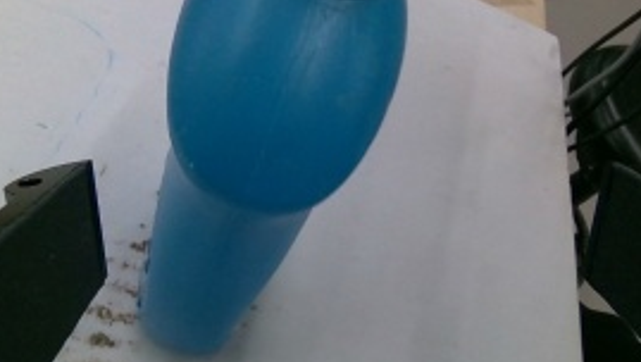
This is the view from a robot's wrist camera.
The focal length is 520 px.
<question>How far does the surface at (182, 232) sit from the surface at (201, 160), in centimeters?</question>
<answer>I'd say 4.2 centimeters.</answer>
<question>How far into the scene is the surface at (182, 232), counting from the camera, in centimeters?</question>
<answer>The depth is 14.2 centimeters.</answer>
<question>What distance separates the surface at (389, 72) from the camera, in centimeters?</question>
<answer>About 11.3 centimeters from the camera.</answer>
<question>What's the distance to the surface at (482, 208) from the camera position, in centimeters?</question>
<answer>32.2 centimeters.</answer>
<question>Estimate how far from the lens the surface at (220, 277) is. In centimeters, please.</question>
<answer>Roughly 15.5 centimeters.</answer>
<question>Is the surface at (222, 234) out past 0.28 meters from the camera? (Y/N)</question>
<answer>N</answer>
